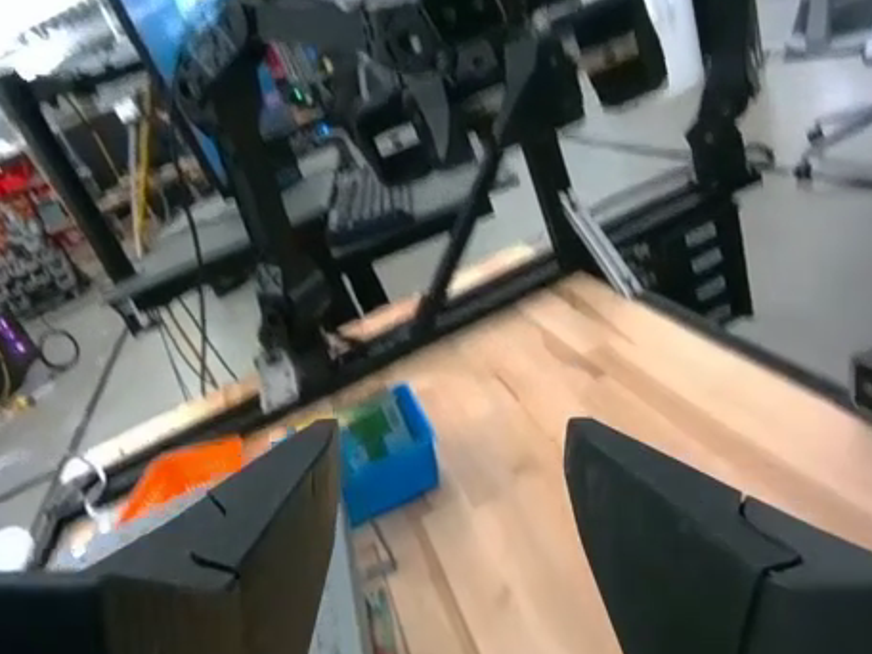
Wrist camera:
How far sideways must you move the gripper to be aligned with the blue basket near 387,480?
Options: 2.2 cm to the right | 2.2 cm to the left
2.2 cm to the left
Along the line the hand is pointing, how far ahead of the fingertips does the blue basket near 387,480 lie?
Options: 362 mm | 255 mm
362 mm
